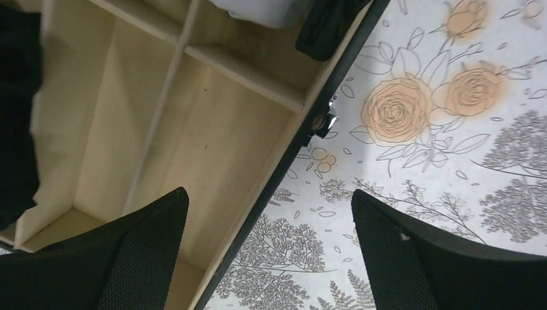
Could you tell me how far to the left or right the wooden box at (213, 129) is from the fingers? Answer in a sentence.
The left/right gap between the gripper fingers and the wooden box at (213, 129) measures 37 millimeters left.
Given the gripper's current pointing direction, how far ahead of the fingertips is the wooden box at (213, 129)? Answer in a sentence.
For the fingertips to be even with the wooden box at (213, 129), the arm must advance 47 millimeters.
